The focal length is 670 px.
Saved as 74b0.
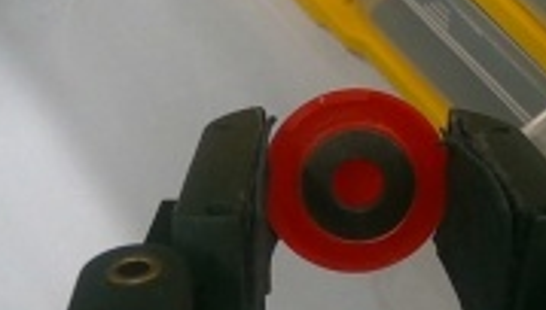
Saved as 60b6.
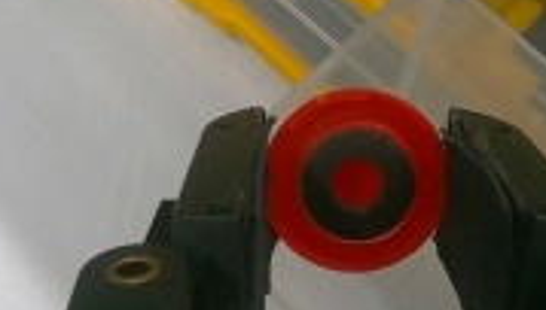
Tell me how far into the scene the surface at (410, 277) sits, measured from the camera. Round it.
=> 31 cm.
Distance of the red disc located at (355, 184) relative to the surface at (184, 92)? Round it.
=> 26 cm.
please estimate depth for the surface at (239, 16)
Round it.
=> 32 cm.
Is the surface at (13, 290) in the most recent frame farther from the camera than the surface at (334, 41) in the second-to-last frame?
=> No.
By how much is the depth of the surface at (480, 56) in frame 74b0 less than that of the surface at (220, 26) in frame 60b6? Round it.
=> 10 cm.
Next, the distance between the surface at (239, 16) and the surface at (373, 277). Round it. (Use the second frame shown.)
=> 14 cm.
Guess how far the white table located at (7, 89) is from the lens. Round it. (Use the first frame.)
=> 35 cm.
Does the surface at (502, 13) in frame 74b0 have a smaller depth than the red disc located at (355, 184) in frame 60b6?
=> No.
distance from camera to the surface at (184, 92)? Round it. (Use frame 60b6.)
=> 34 cm.
